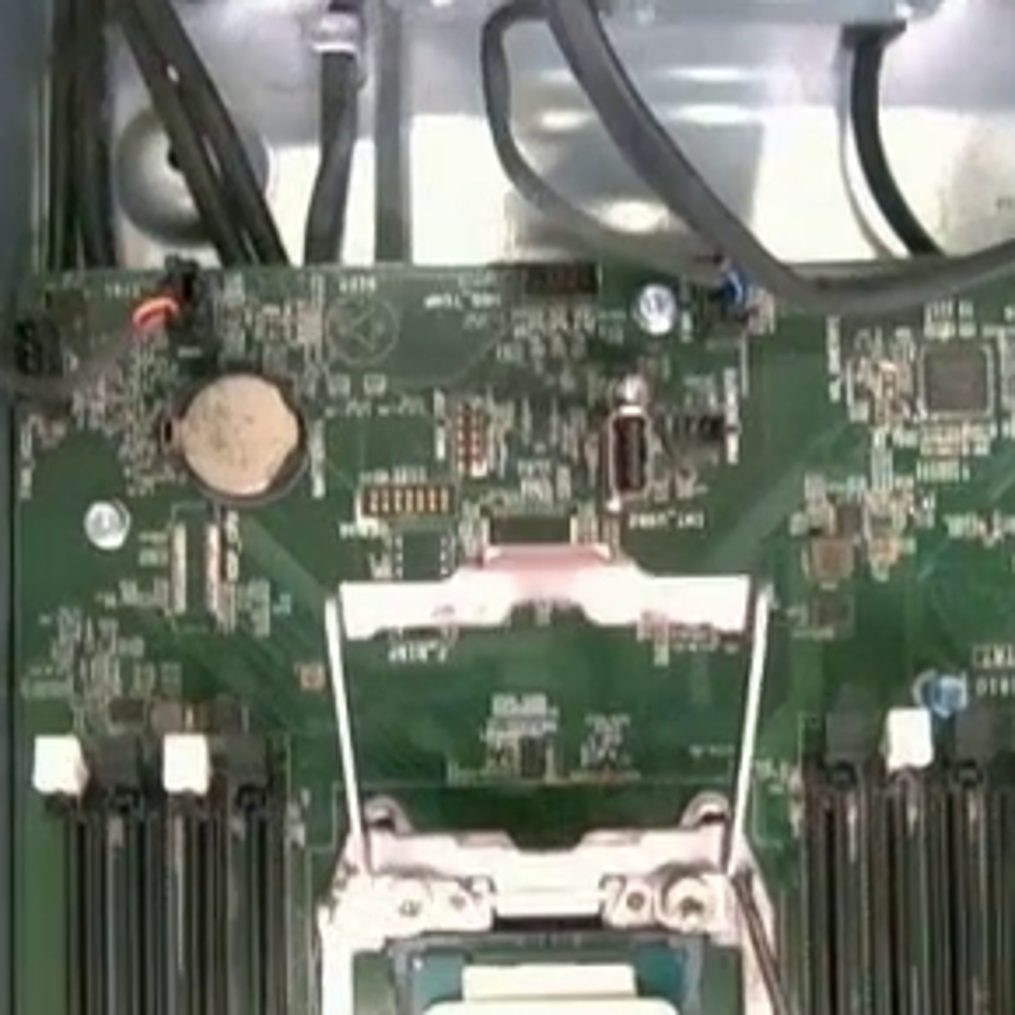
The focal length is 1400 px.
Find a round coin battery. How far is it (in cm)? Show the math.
Location: (232, 428)
Edge pixels: (191, 385), (290, 484)
Apparent size = sqrt((290 - 191)^2 + (484 - 385)^2) = 140 px
True size: about 2.4 cm
Distance = focal length * true size / apparent size = 1400 * 2.4 / 140 = 24.0 cm
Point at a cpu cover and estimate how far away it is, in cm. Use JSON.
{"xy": [544, 596], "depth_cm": 23.5}
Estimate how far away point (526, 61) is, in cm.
25.6
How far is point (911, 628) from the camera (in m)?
0.236
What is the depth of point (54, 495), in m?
0.238
